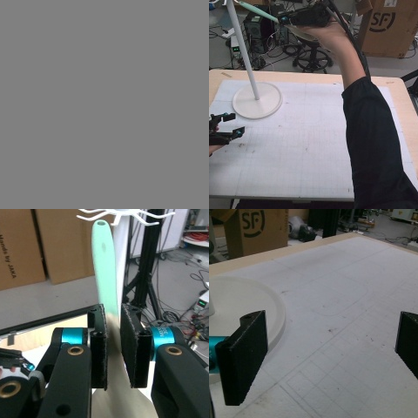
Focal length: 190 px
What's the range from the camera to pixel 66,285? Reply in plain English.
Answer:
Pixel 66,285 sits 1.93 metres from the camera.
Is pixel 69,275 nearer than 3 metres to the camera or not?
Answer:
Yes.
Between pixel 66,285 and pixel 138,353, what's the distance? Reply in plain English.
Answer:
The real-world distance between pixel 66,285 and pixel 138,353 is approximately 1.92 metres.
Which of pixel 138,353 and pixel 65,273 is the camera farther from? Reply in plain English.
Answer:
Seen from the camera, of pixel 138,353 and pixel 65,273 the further one is pixel 65,273.
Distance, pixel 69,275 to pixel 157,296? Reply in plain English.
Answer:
From pixel 69,275 to pixel 157,296 it is 0.90 metres.
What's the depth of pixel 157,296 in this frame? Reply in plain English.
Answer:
Seen from the camera, pixel 157,296 lies at a depth of 1.80 metres.
